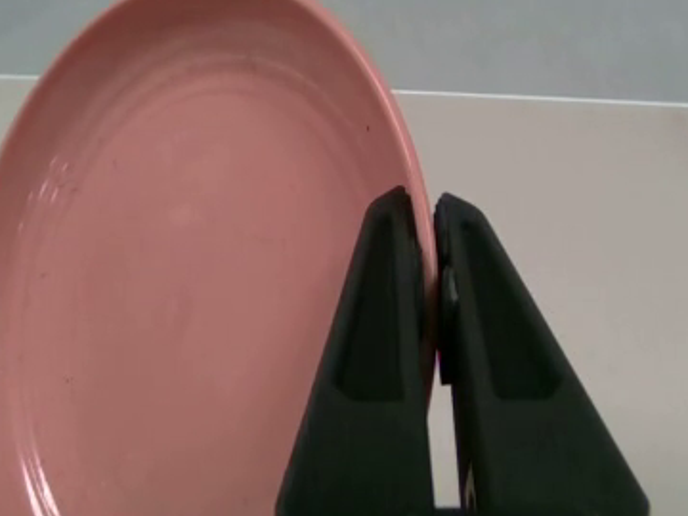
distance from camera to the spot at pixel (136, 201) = 17.9 cm.
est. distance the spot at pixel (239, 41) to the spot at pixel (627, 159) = 50.1 cm.
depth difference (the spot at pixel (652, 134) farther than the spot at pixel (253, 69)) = 43.2 cm.
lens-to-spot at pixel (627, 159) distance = 56.3 cm.
